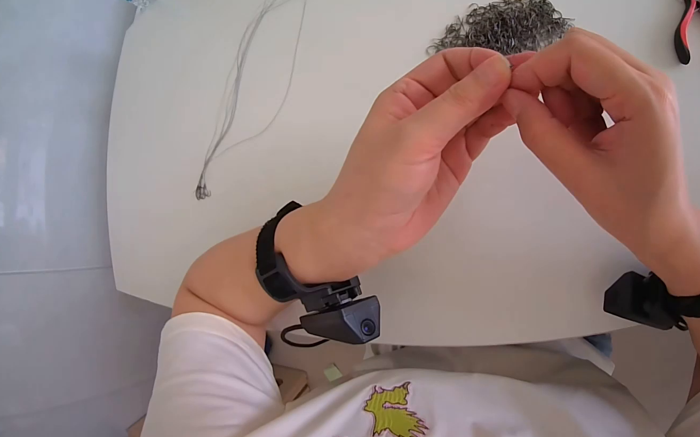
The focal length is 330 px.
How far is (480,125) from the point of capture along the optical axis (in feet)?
0.604

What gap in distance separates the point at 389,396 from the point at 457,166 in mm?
173

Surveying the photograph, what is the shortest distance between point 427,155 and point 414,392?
181 millimetres

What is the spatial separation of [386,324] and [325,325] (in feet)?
0.220

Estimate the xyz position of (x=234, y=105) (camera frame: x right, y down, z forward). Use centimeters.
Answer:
(-14.1, -13.1, 35.7)

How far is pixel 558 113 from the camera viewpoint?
0.405 ft

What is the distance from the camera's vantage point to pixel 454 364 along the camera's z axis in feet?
0.990

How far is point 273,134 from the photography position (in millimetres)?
331

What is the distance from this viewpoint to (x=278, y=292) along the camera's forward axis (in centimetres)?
21.5

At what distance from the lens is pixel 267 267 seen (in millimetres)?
219

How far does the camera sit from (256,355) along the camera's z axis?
0.829 ft

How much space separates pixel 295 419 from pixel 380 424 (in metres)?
0.057

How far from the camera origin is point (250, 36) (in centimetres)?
34.1

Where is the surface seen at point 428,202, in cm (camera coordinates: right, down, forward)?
(4.5, -0.9, 18.5)

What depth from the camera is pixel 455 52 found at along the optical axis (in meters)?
0.152

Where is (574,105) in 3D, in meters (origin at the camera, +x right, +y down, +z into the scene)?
(0.108, -0.053, 0.124)
